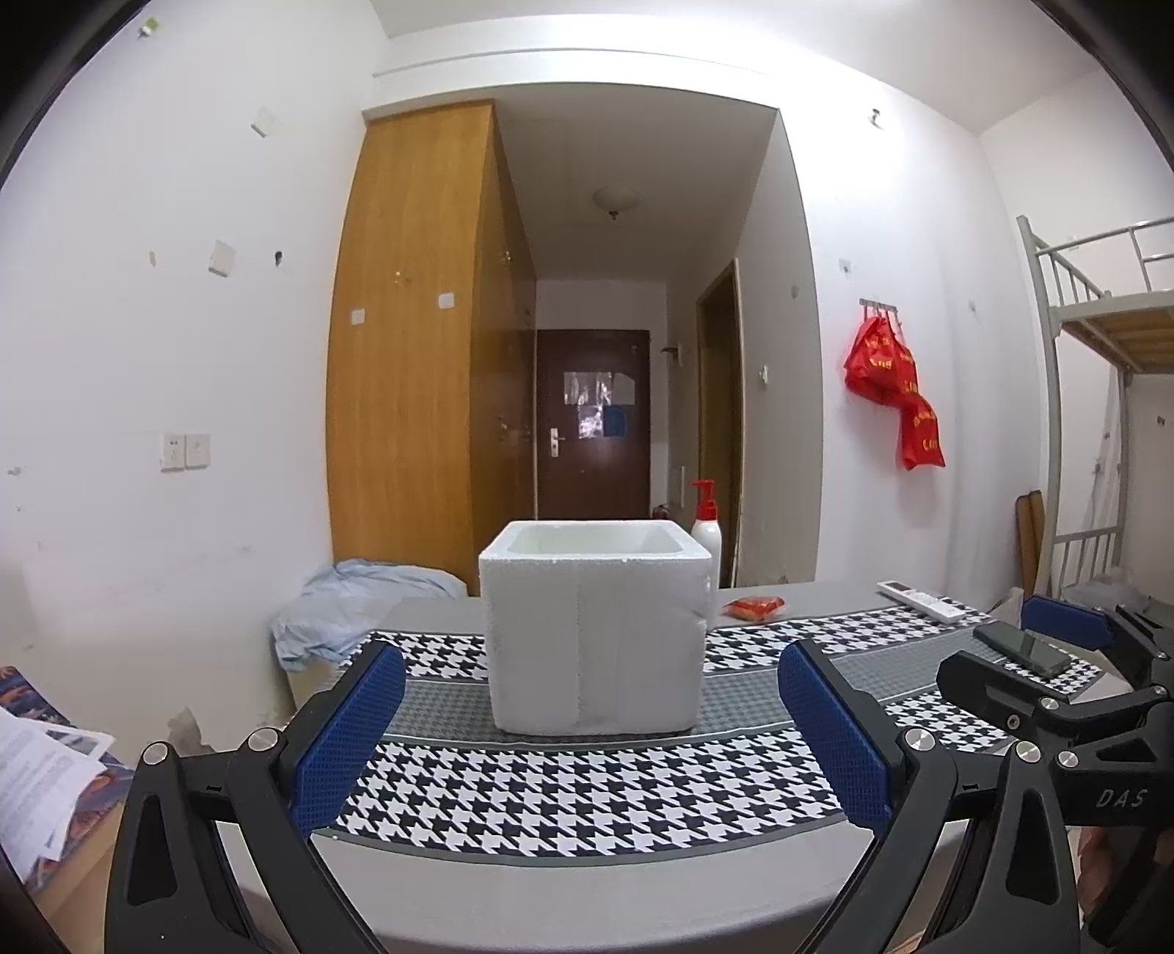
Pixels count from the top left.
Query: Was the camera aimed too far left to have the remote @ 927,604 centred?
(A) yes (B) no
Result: A
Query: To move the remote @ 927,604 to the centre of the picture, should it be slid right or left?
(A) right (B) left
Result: B
